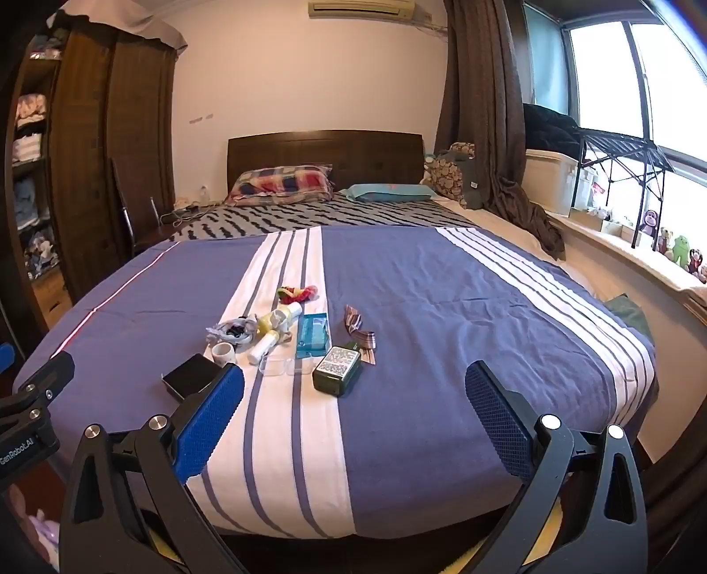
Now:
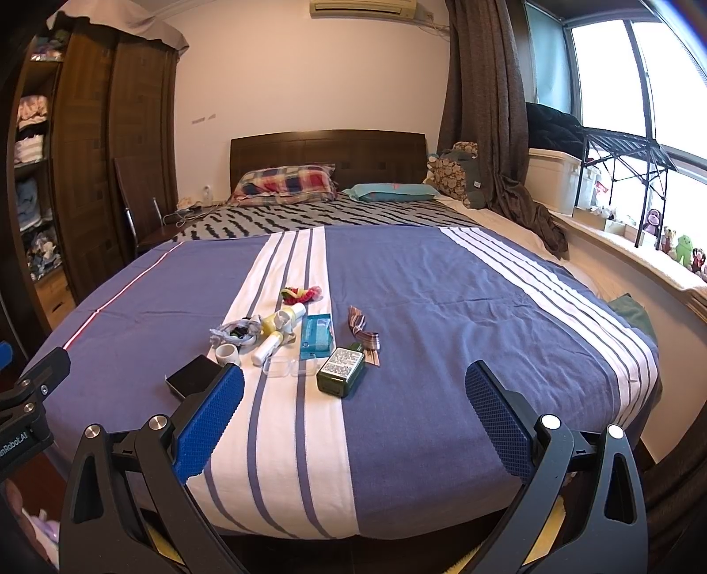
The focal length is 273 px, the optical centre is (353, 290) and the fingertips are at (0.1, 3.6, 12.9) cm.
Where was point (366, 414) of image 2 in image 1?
[361, 413]
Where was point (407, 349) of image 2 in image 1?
[403, 348]
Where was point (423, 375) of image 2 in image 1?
[418, 374]
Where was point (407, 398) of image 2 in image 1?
[403, 396]
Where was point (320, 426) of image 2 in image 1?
[316, 425]
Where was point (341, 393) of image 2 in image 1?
[337, 391]
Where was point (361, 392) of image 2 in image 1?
[357, 391]
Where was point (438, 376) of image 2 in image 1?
[434, 375]
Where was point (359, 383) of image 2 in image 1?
[355, 382]
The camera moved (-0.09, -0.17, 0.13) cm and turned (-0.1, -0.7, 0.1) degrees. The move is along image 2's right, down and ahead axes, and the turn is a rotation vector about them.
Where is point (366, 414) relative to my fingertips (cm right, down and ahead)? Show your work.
In image 1: (361, 413)
Lens distortion: small
Without the rotation = (361, 413) rotated by (0.1, 0.7, -0.1) degrees = (365, 412)
Shift in y = 412 - 414 = -2 px, too small to triangulate
Depth by eye ≈ 27.9 cm
Right of the camera ≈ 1.4 cm
Down from the camera ≈ 13.6 cm
Offset = (right, down, depth) - fingertips = (1.4, 13.6, 27.9) - (0.1, 3.6, 12.9) = (1.3, 10.0, 15.0) cm
Between the fingers? no
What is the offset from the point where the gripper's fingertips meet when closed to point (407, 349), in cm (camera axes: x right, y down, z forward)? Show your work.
In image 1: (403, 348)
Lens distortion: small
Without the rotation = (403, 348) rotated by (0.1, 0.7, -0.1) degrees = (407, 348)
Shift in y = 348 - 349 = -1 px, too small to triangulate
Depth by eye ≈ 37.6 cm
Right of the camera ≈ 7.7 cm
Down from the camera ≈ 8.3 cm
Offset = (right, down, depth) - fingertips = (7.7, 8.3, 37.6) - (0.1, 3.6, 12.9) = (7.6, 4.7, 24.7) cm
Between the fingers? no
